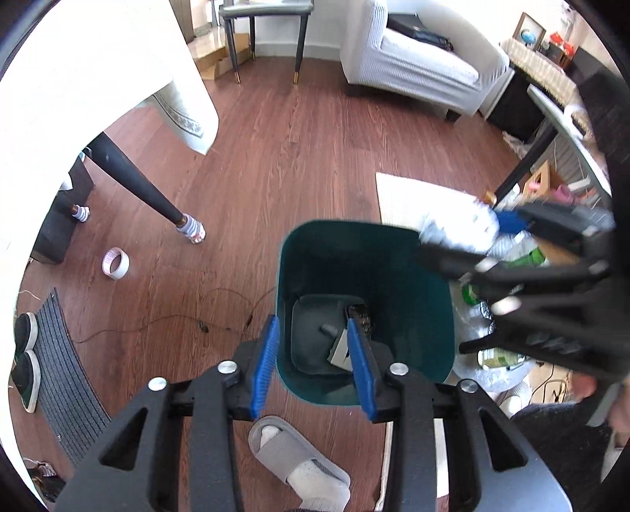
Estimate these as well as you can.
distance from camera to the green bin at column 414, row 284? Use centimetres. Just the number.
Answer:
36.1
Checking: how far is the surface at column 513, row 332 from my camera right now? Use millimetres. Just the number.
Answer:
61
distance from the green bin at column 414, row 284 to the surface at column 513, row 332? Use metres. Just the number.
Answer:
0.313
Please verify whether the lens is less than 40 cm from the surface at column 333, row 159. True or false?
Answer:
False
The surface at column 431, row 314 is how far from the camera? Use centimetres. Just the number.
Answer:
31.3
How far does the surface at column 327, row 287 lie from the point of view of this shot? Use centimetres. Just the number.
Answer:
51.5
